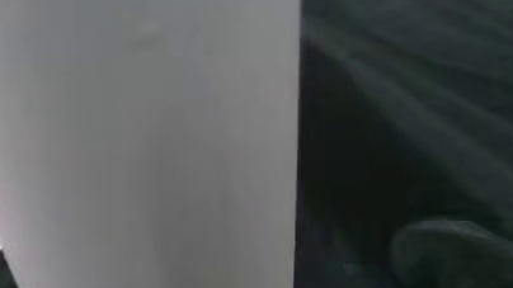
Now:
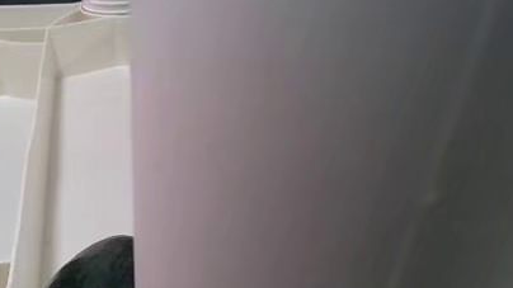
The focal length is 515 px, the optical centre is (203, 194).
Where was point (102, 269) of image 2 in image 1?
on the gripper
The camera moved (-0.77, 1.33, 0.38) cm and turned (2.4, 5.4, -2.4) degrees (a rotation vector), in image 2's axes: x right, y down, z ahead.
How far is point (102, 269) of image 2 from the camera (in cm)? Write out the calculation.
Match in image 1: it moves with the camera, so can't triangulate
Depth by eye ≈ 7.1 cm
